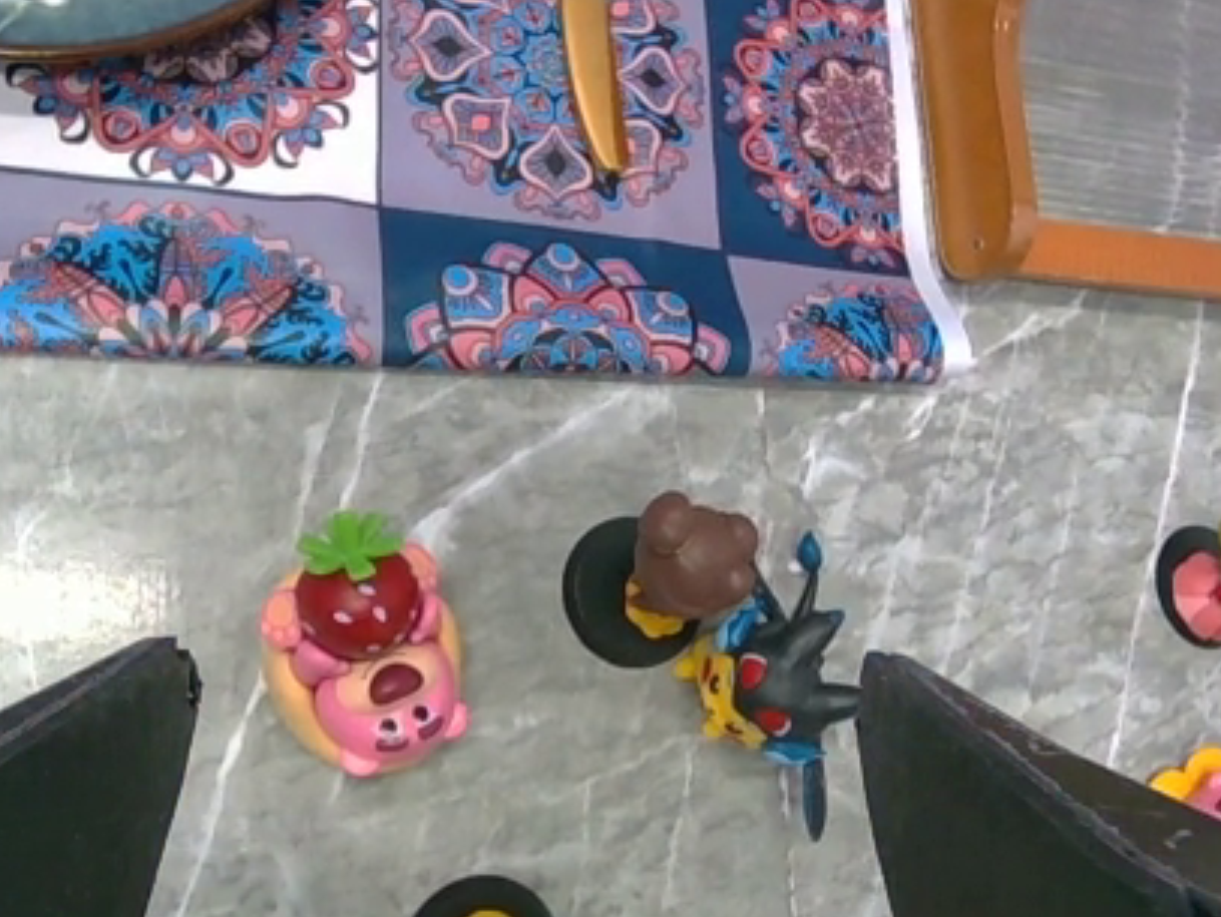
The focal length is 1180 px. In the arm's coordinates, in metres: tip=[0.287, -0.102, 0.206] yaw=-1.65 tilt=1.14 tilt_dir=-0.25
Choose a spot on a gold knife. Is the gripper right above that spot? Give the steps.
Gold knife: at (596, 112)
Going straight down, the gripper lands at: (322, 740)
Offset right in the image ≈ 0.079 m
Offset up in the image ≈ 0.207 m
Image right, in the arm's axes = (cos(yaw), sin(yaw)) = (cos(-1.65), sin(-1.65)) = (-0.079, -0.997)
Image up, in the arm's axes = (-sin(yaw), cos(yaw)) = (0.997, -0.079)
Move = offset right × image right + offset up × image up = 0.079 × (-0.079, -0.997) + 0.207 × (0.997, -0.079) = (0.200, -0.095) m
Target = tip + move = (0.287, -0.102) + (0.200, -0.095) = (0.487, -0.197) m
Distance to move = √(0.200² + (-0.095)²) = 0.221 m
Lined up (within 0.02 m)? 0.221 ≥ 0.02, so no
